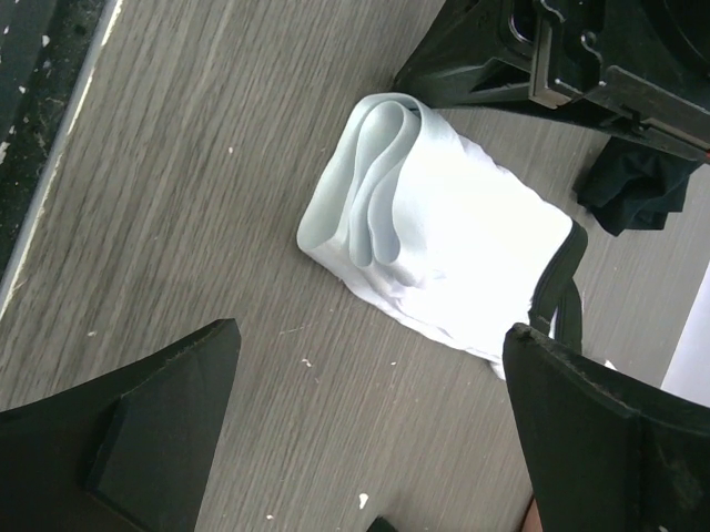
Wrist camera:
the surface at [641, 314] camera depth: 488 mm
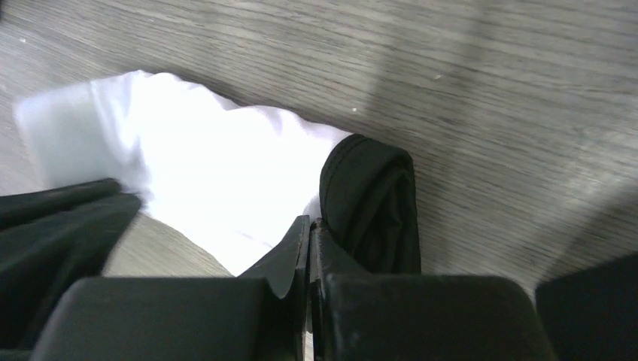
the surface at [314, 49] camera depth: 126 mm
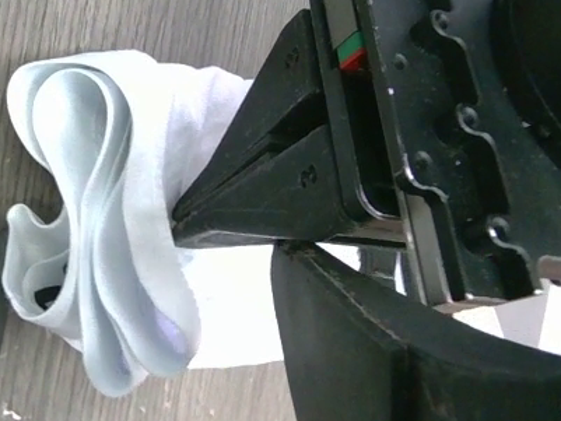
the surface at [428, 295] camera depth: 109 mm
